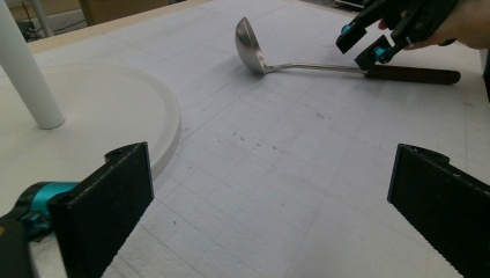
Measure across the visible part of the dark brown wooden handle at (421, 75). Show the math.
Real size ≈ 12.5 cm
Edges: (369, 71), (459, 78)
Size in the image = √((459 − 369)² + (78 − 71)²) = 90 px
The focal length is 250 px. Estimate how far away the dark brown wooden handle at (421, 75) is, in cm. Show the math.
Depth = focal length × real size / size in the image = 250 × 12.5 / 90 = 34.7 cm
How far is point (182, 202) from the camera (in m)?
0.176
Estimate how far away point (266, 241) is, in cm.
16.0
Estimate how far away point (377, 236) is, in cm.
16.9
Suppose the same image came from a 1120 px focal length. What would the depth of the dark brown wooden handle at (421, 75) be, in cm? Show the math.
Depth = focal length × real size / size in the image = 1120 × 12.5 / 90 = 155.6 cm
